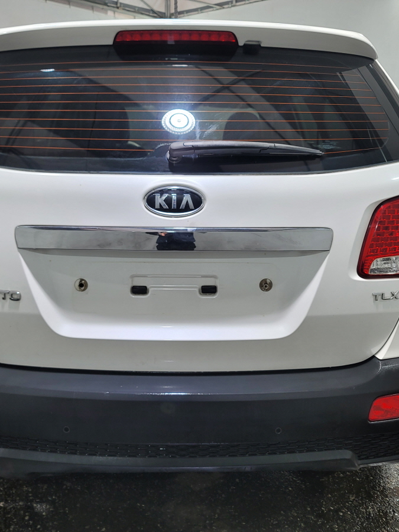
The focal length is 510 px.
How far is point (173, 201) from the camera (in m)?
1.311
